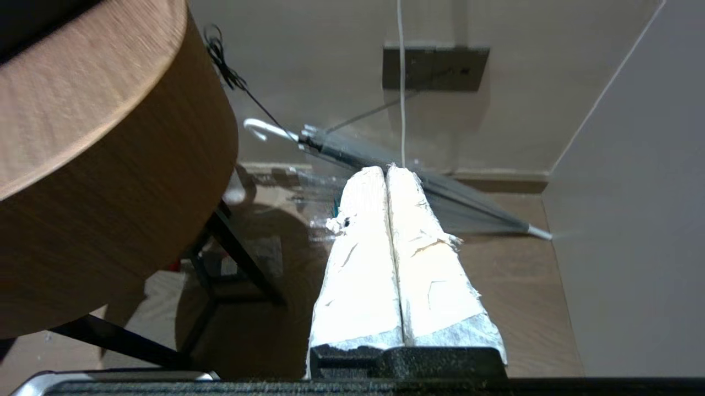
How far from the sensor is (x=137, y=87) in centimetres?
27.5

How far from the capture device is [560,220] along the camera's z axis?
2.526 ft

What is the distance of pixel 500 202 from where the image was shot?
87.7 centimetres

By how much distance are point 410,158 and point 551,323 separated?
0.458m

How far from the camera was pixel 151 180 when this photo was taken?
292 millimetres

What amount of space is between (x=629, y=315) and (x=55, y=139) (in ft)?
2.402

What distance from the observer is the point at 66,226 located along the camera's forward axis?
9.91 inches

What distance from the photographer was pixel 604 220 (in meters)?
0.610

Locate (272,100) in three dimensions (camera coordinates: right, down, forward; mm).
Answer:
(-161, -202, 710)

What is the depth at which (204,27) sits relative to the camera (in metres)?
0.582

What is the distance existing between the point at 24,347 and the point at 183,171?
2.515ft

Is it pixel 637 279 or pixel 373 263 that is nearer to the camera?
pixel 373 263

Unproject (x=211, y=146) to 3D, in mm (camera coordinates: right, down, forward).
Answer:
(-142, -56, 356)

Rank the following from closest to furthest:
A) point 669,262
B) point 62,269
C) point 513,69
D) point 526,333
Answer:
point 62,269 → point 669,262 → point 513,69 → point 526,333

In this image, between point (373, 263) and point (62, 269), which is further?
point (62, 269)

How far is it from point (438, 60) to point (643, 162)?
1.134 ft

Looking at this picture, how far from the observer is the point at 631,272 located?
1.767 feet

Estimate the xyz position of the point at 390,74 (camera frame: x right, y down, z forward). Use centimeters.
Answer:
(6.6, -22.4, 62.4)

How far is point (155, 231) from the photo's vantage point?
12.57 inches

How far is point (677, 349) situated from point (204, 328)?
795 mm

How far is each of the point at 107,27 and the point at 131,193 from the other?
0.563 ft

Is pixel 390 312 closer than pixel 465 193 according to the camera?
Yes

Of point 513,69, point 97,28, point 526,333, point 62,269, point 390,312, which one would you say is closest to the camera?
point 390,312
